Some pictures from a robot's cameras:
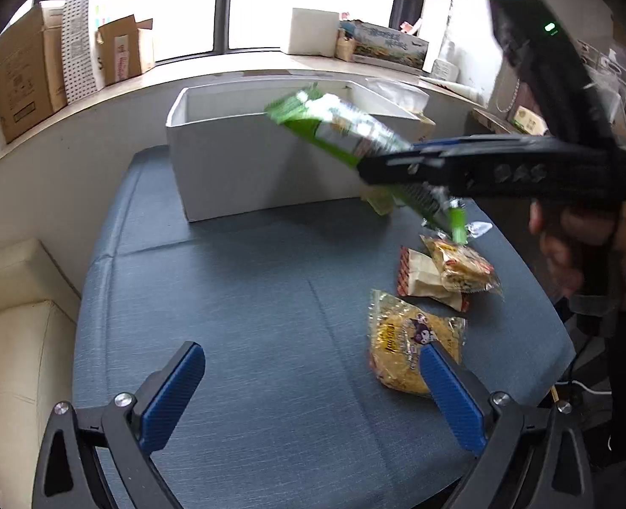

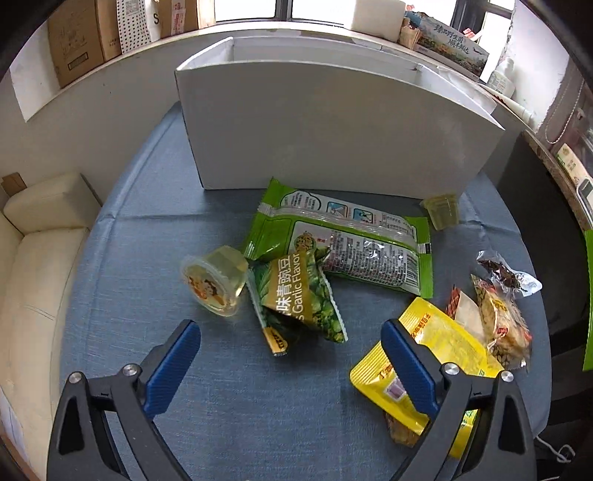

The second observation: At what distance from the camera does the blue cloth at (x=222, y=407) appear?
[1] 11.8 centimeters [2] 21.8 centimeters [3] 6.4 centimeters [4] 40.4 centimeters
1
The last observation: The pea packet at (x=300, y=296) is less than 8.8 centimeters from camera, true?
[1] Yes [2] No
2
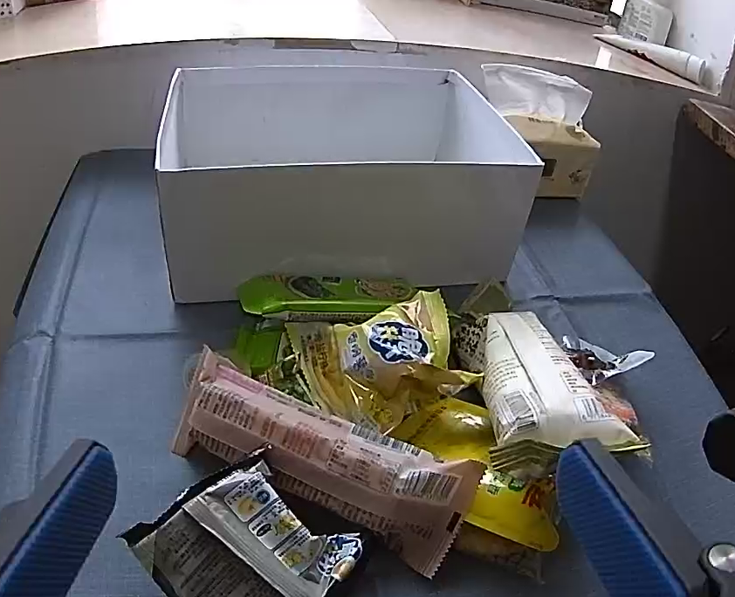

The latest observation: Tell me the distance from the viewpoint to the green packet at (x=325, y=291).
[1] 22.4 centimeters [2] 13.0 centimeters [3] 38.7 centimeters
3
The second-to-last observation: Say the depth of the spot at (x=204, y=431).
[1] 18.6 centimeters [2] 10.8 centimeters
2
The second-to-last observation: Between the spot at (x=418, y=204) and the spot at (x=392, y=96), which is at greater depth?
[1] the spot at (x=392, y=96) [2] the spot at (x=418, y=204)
2
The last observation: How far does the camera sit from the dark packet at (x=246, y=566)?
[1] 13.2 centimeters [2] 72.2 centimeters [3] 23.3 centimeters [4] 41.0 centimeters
3
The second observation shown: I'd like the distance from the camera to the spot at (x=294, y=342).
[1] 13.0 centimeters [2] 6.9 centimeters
1
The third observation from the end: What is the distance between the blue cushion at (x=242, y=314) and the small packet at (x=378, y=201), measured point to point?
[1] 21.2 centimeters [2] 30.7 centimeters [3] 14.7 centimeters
1
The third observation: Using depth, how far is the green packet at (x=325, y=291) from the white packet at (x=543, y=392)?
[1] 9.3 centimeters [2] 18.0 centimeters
2
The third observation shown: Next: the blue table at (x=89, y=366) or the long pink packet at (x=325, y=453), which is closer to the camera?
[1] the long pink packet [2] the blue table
1
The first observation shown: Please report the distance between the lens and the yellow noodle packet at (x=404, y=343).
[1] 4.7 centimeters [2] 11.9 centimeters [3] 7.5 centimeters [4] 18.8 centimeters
4
